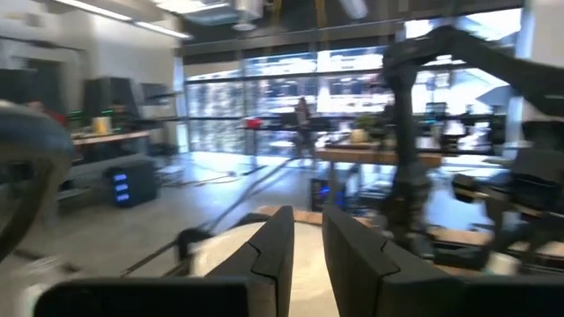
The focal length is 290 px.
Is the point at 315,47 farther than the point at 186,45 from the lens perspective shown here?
No

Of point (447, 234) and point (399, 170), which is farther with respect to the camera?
point (447, 234)

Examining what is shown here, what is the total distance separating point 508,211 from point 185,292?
445 millimetres

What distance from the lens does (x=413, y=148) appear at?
1.783 ft

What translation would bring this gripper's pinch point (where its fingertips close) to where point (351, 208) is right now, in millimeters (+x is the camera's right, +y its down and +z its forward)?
(574, 389, 2363)

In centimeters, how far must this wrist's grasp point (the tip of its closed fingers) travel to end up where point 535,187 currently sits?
38.0

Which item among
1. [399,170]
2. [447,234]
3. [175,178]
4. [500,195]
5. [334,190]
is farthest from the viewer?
[175,178]

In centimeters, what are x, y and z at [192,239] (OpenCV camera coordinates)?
(-20.1, 17.1, 62.6)

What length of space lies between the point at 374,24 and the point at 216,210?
334.3 centimetres

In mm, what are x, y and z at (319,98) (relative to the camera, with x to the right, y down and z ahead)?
(569, -1007, 4559)

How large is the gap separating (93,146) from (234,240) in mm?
3630

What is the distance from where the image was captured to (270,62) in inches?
188.86

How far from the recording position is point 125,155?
343.6cm

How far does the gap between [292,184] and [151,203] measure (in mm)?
1874

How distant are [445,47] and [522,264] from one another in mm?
334

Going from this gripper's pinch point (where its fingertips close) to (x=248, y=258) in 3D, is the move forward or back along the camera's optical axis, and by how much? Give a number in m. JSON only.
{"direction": "back", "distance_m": 0.045}

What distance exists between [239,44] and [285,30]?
0.904 m

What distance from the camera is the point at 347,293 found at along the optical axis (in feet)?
0.254

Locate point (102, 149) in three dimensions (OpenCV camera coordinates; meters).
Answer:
(-2.071, -0.137, 3.235)

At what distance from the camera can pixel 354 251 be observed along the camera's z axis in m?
0.071

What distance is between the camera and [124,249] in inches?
94.29

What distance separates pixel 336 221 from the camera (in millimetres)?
88

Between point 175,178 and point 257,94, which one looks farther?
point 257,94

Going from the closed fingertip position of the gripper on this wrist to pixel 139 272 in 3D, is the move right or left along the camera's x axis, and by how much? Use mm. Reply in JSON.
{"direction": "left", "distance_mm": 1064}

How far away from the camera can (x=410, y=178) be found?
540 millimetres

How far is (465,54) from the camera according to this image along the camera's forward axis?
43.8cm

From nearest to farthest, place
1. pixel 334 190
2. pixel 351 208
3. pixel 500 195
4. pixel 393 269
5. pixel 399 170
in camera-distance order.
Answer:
pixel 393 269 < pixel 500 195 < pixel 399 170 < pixel 334 190 < pixel 351 208
